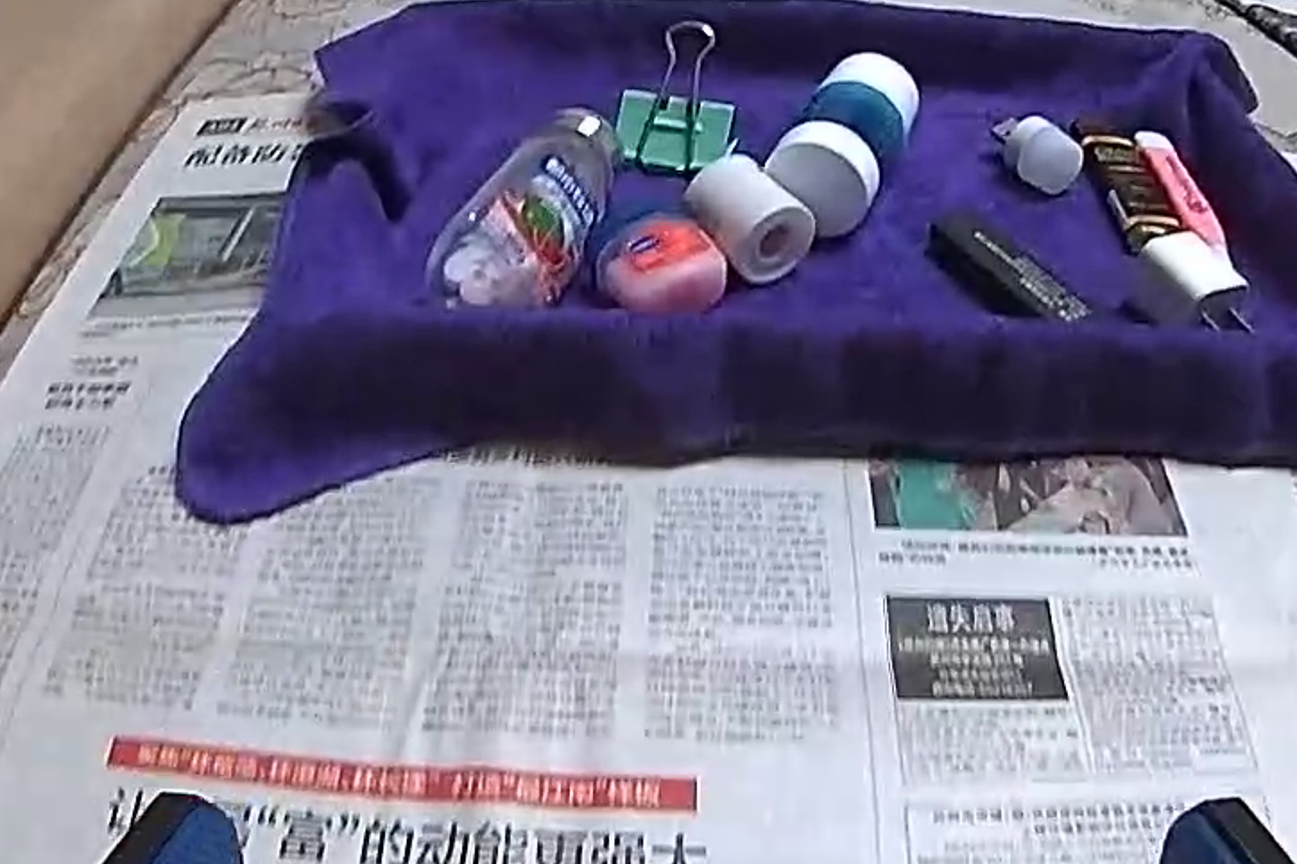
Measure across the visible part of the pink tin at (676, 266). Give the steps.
Physical span ~ 3.7 cm
Opposite edges: (599, 266), (726, 266)
Span in the image = 726 - 599 = 127 px
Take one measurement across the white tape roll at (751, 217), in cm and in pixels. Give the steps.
Physical span ~ 4.0 cm
Opposite edges: (713, 163), (792, 267)
Span in the image = sqrt((792 - 713)**2 + (267 - 163)**2) = 131 px
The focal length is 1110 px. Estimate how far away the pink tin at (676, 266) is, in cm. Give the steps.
Depth = focal length * physical span / span in the image = 1110 * 3.7 / 127 = 32.3 cm
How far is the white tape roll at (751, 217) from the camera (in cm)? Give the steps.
Depth = focal length * physical span / span in the image = 1110 * 4.0 / 131 = 33.9 cm
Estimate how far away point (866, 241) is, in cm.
35.5
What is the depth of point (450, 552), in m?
0.27
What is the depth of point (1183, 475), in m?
0.30
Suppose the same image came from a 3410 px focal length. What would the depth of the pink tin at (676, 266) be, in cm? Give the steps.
Depth = focal length * physical span / span in the image = 3410 * 3.7 / 127 = 99.3 cm
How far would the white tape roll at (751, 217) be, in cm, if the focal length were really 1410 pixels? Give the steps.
Depth = focal length * physical span / span in the image = 1410 * 4.0 / 131 = 43.1 cm
